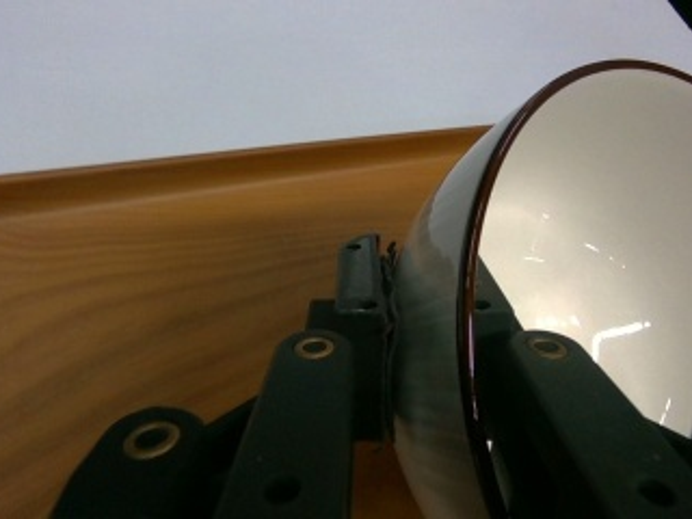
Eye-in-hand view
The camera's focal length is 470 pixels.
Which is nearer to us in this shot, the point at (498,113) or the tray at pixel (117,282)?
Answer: The tray at pixel (117,282).
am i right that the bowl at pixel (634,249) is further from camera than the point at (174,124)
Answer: No.
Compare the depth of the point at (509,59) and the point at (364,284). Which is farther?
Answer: The point at (509,59).
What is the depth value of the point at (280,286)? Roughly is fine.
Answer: 17 centimeters.
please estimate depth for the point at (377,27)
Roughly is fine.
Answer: 26 centimeters.
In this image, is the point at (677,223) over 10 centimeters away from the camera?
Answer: Yes.
